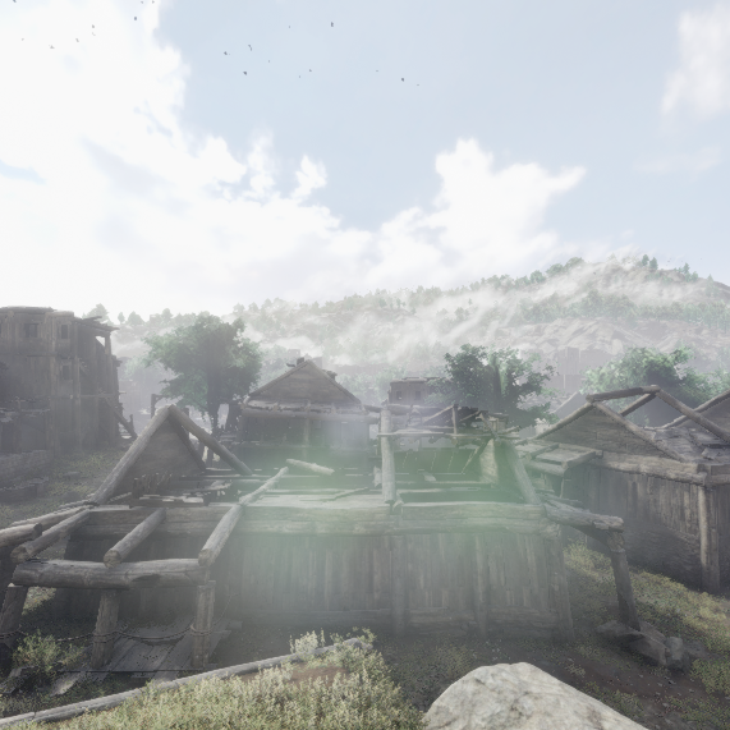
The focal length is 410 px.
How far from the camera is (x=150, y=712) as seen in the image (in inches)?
162

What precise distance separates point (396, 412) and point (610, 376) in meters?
32.4

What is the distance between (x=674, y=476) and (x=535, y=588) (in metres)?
9.80

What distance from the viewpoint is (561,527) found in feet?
62.3

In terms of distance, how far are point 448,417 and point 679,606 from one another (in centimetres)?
1044

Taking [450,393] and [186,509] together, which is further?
[450,393]

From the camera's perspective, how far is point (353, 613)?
1161cm

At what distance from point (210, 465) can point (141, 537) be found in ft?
66.2

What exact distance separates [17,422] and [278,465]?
15299mm

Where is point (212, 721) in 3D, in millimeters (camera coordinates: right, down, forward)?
(-1516, 3586, 4009)

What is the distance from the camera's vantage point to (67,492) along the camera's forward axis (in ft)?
69.3

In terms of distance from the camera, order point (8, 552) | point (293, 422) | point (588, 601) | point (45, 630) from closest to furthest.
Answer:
point (45, 630), point (8, 552), point (588, 601), point (293, 422)

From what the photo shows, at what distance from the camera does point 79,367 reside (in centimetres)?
3021

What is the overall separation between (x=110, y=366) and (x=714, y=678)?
39.2 meters

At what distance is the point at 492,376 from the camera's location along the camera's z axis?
34.9m

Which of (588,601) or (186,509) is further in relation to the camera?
(588,601)

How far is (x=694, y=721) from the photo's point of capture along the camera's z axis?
8.55m

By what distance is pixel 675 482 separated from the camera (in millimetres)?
16820

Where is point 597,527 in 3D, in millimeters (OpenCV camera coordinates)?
(6926, 4857, 11742)

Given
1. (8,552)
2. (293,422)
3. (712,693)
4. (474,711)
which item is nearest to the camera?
(474,711)

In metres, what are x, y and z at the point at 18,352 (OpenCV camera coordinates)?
(-22.24, -0.71, 27.12)

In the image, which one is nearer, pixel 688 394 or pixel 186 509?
pixel 186 509

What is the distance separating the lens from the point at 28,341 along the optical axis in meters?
27.3
